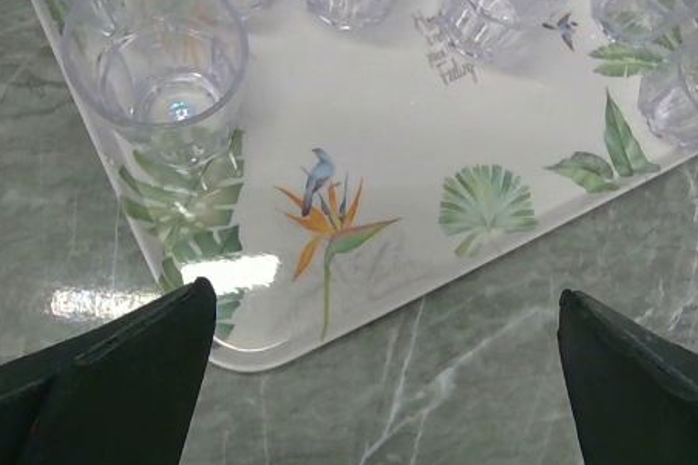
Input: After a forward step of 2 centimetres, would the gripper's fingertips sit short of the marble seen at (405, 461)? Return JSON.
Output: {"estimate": true}
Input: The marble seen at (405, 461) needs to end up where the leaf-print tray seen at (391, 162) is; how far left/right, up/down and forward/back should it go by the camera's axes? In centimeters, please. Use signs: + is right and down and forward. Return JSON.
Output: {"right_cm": -0.9, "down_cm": -18.3, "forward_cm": 3.4}
